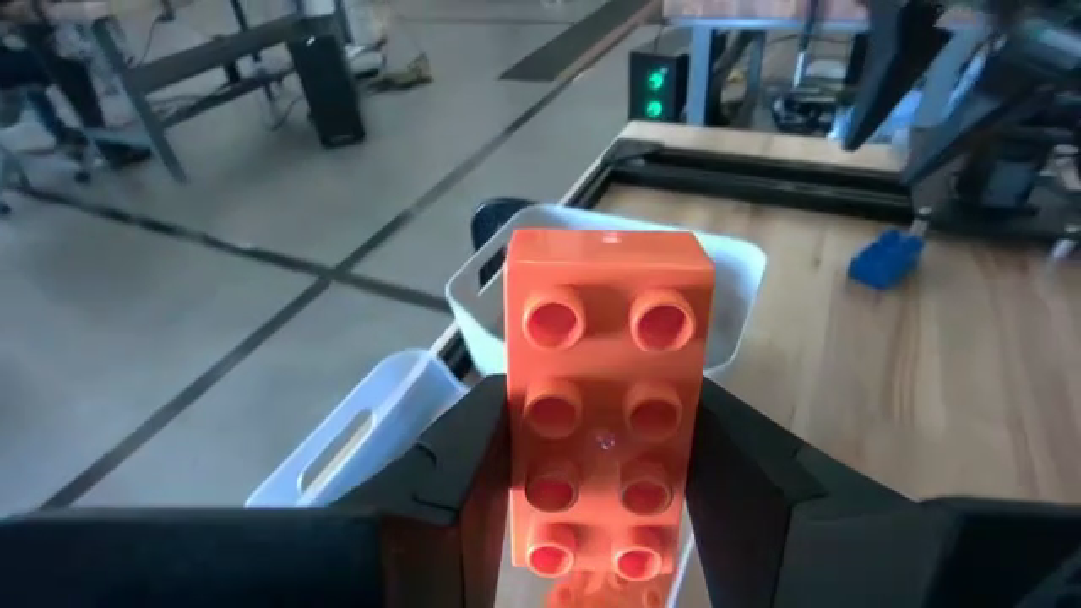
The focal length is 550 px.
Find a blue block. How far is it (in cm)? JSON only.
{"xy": [880, 267], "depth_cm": 45.5}
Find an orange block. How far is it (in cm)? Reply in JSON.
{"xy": [610, 289], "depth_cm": 8.1}
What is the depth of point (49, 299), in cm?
214.5
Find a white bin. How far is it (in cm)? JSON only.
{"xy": [737, 255], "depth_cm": 38.9}
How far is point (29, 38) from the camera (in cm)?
281.2
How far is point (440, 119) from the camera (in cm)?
325.6
